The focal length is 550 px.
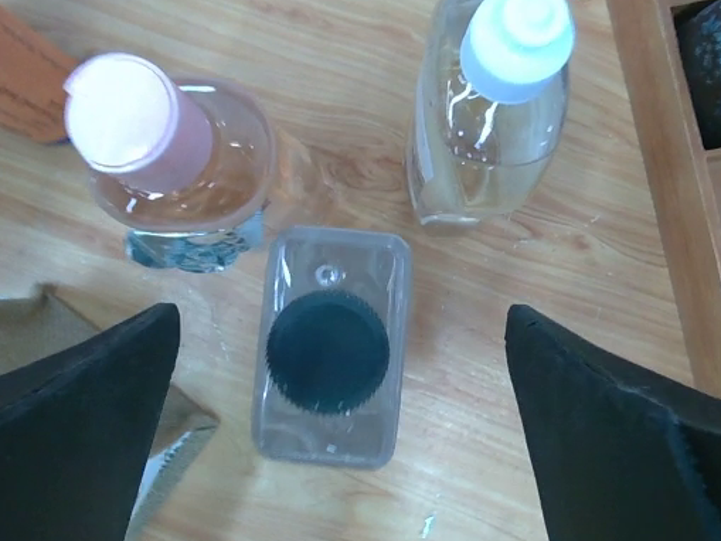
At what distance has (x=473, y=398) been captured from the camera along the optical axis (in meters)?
0.33

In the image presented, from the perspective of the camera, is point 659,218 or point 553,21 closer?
point 553,21

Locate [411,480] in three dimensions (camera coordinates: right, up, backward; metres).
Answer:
(0.030, -0.124, -0.331)

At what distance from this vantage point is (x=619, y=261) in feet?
1.09

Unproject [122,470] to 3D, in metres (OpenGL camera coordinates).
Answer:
(-0.051, -0.043, -0.119)

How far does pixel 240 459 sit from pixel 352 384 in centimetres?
20.6

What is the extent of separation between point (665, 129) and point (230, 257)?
25.5 cm

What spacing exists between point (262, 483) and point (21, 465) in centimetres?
26.6

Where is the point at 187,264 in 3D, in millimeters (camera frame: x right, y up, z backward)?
(-61, 2, -194)

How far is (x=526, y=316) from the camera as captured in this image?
13.4 centimetres

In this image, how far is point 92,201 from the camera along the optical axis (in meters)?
0.34

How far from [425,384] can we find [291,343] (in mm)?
191

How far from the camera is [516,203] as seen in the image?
202 mm

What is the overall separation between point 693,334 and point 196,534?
1.035 feet

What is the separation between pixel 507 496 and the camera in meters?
0.33

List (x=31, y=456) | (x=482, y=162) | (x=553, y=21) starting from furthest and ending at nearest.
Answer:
(x=482, y=162)
(x=553, y=21)
(x=31, y=456)

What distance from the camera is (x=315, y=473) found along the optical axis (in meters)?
0.33

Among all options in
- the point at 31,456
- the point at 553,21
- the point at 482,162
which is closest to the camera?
the point at 31,456

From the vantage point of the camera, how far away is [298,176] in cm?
21.8

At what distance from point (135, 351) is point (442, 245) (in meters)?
0.23

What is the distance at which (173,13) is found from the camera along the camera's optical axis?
34.1cm

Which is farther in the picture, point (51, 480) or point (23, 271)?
point (23, 271)

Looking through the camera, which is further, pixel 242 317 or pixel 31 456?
pixel 242 317
